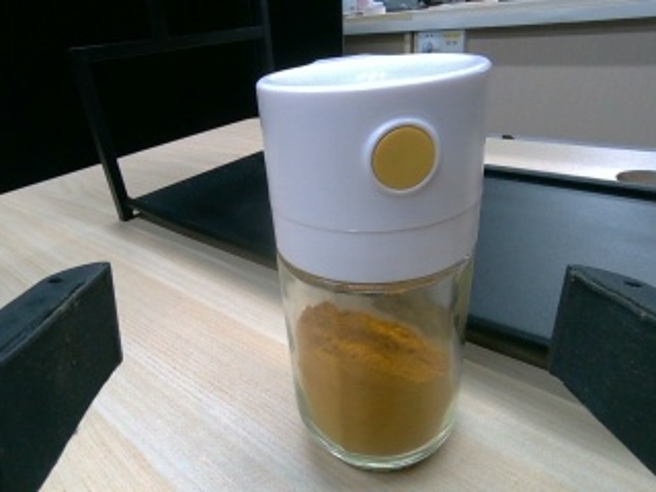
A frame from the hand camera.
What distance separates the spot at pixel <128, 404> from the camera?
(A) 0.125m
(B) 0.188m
B
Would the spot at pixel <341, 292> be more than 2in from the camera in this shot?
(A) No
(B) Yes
B
